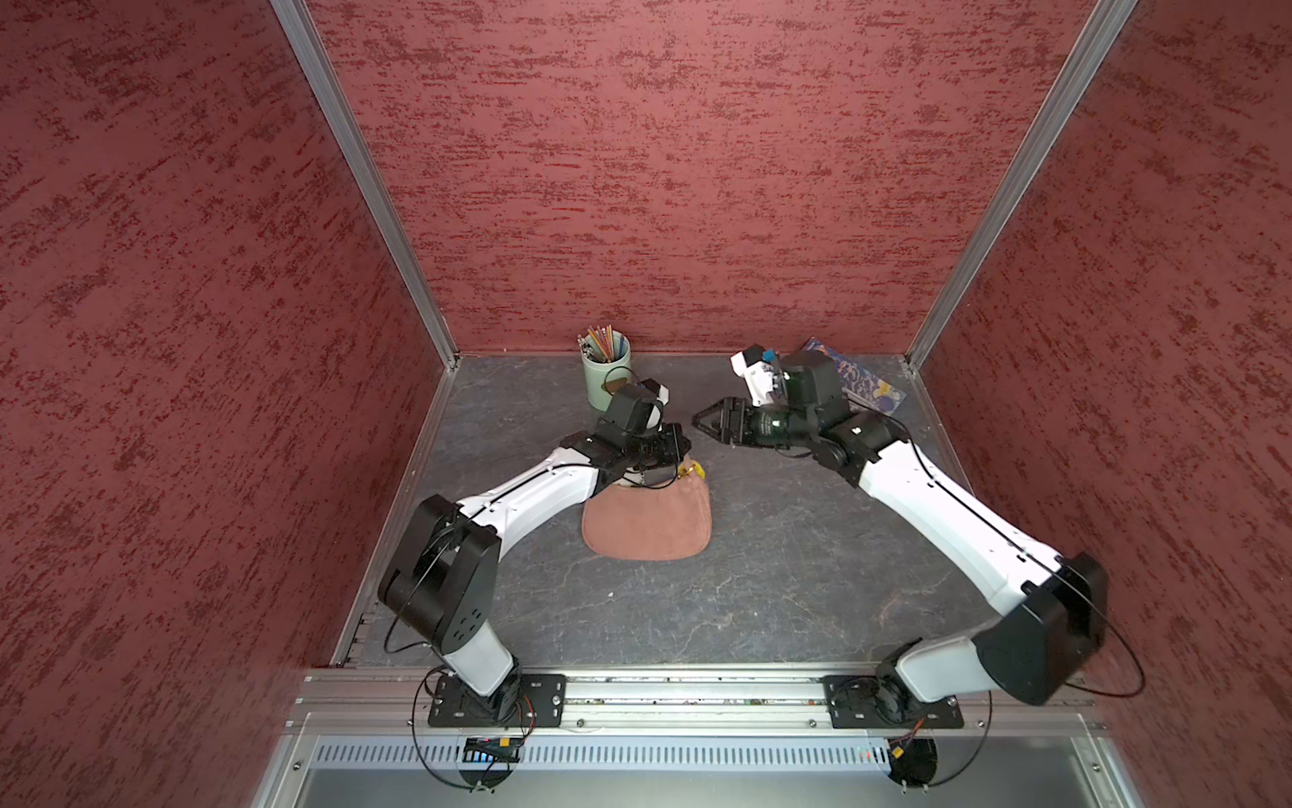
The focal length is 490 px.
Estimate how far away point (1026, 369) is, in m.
0.902
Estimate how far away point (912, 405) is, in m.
1.148
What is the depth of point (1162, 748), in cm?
65.7
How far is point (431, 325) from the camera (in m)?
1.182
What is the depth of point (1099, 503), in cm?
75.1
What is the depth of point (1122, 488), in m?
0.711
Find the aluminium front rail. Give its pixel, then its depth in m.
(677, 702), 0.767 m
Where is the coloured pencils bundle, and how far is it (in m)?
(605, 343), 1.060 m
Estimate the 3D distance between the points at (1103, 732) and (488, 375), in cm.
131.8
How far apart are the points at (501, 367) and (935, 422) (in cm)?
106.8
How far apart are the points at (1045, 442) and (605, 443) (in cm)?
77.2
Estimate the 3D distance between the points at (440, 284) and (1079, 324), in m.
1.236
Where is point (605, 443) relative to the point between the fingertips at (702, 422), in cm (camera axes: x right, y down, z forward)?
-14.2, 2.5, -8.3
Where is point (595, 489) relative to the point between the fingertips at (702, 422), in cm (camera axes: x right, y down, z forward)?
-15.1, 8.2, -12.1
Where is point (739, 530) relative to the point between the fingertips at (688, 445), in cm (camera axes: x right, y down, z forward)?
10.1, 17.2, 6.7
